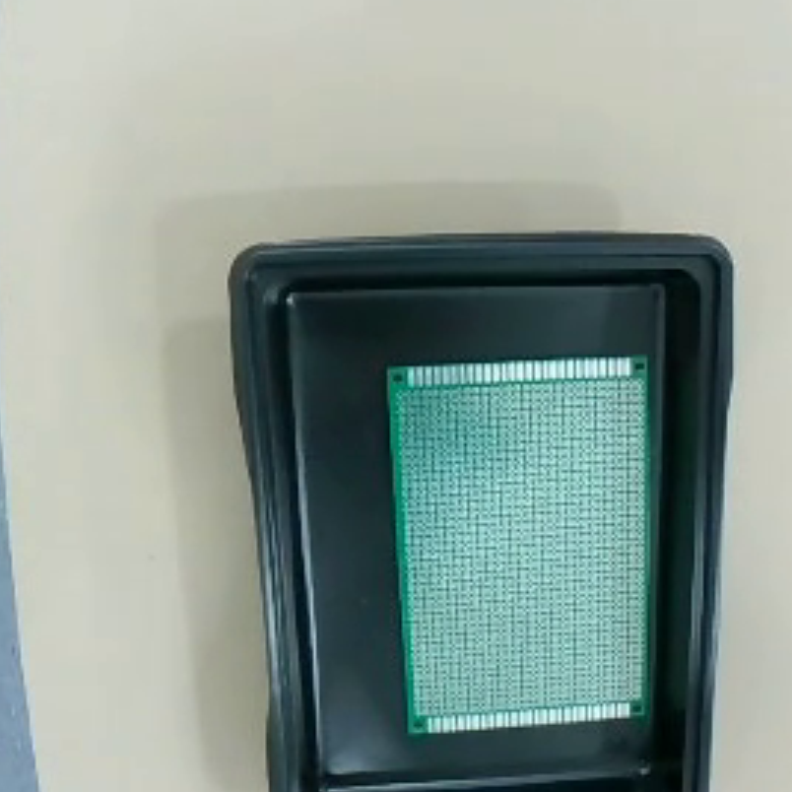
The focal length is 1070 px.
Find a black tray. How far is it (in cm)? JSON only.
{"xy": [370, 787], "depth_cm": 34.7}
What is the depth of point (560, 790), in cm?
34.4
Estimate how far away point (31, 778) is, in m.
1.289
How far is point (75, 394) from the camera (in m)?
0.310
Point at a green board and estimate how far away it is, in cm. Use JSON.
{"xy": [521, 456], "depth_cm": 32.1}
